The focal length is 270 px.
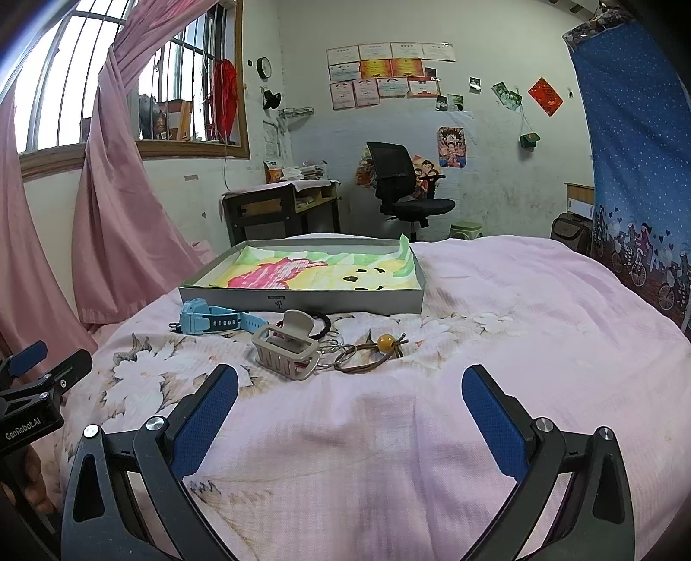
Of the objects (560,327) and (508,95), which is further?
(508,95)

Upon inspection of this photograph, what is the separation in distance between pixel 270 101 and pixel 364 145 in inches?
35.07

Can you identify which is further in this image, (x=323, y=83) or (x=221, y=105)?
(x=323, y=83)

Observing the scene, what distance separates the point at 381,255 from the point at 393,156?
66.91 inches

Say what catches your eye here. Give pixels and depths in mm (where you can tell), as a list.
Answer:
- box [302,298]: 319 mm
- beaded cord [380,350]
- blue patterned cloth [639,173]
- black hair tie [322,324]
- watch [212,322]: 265 mm

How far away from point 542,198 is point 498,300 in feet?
7.997

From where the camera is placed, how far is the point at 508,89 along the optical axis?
1555 millimetres

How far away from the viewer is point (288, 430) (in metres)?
0.136

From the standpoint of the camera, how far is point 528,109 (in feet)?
5.203

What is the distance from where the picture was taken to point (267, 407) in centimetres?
17.1

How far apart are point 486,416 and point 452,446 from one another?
66 millimetres

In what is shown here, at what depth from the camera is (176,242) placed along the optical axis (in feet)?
2.237

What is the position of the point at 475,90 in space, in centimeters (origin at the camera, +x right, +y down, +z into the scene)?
(113.5, -177.6, 164.5)

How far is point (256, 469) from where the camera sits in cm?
11.6

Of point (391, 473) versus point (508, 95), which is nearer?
point (391, 473)

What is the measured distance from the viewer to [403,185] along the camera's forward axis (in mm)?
1935

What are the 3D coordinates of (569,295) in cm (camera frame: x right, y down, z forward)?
(36.0, 0.7, 31.7)

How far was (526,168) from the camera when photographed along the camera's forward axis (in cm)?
183.4
